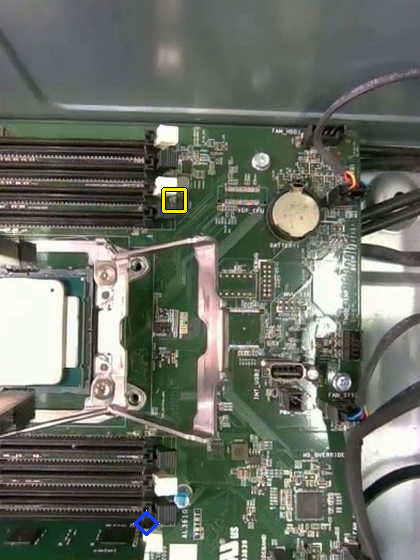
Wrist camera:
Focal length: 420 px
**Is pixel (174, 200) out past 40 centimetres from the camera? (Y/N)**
N.

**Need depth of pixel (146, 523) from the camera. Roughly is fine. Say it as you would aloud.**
Sixteen centimetres.

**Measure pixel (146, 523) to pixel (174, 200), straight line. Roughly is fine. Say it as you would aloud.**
Thirteen centimetres.

